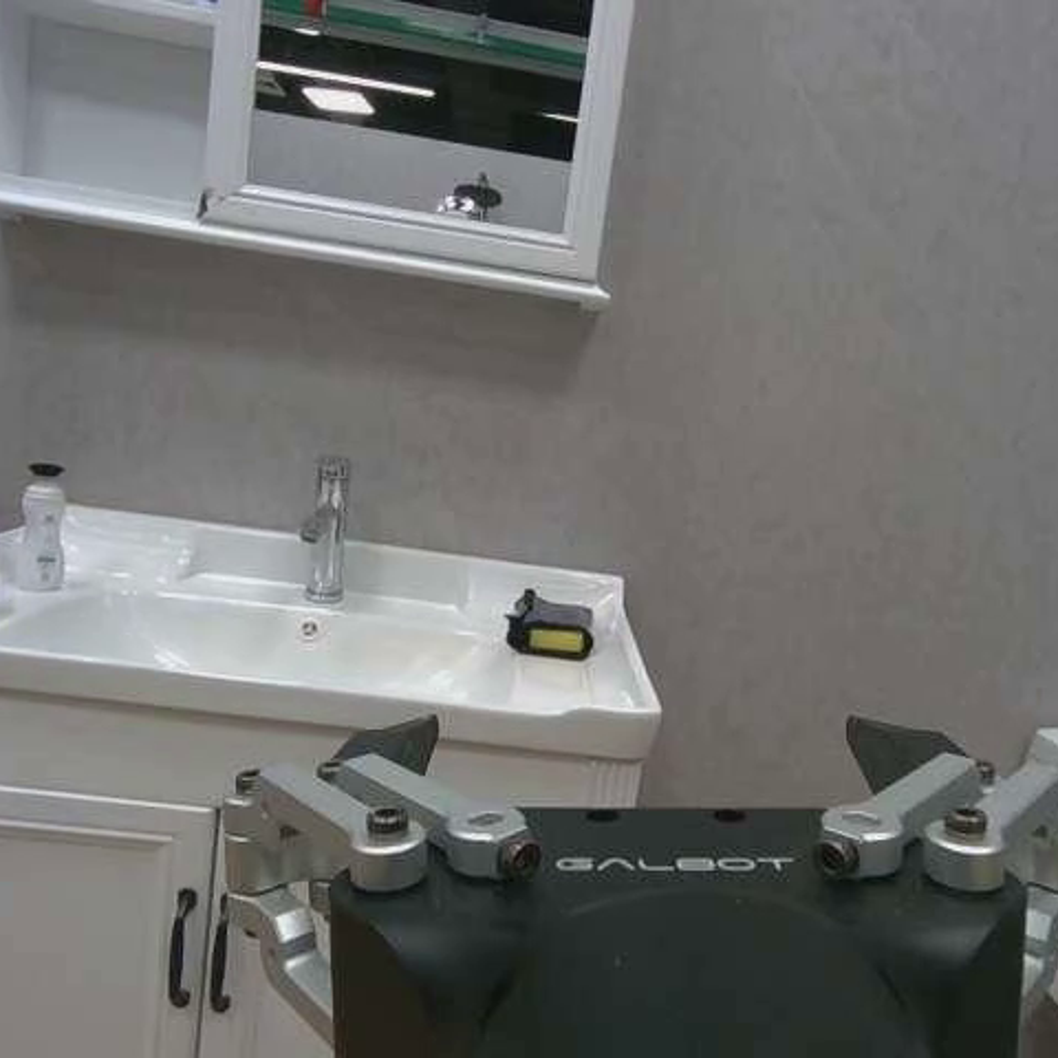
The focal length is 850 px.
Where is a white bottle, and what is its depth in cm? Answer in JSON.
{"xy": [42, 505], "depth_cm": 94.3}
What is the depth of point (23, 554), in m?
0.964
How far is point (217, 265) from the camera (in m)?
1.087
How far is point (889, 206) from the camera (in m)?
1.140
